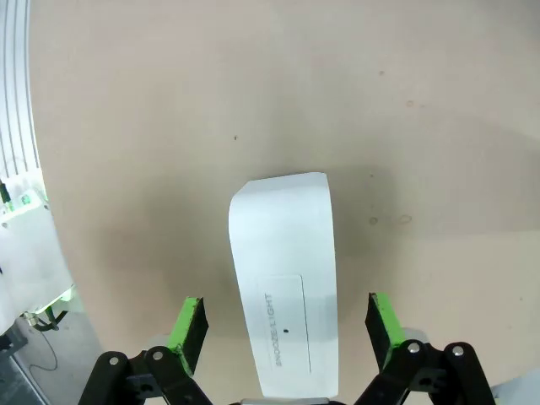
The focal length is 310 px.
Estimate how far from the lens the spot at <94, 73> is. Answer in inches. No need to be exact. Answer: 7 in.
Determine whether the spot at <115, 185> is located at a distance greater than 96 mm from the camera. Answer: Yes
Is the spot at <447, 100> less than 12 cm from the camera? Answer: No
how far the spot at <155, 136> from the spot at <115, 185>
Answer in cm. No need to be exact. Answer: Straight line: 5 cm.
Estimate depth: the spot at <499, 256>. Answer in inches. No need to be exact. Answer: That's 8 in.
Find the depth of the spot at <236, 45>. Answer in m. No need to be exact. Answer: 0.17 m.
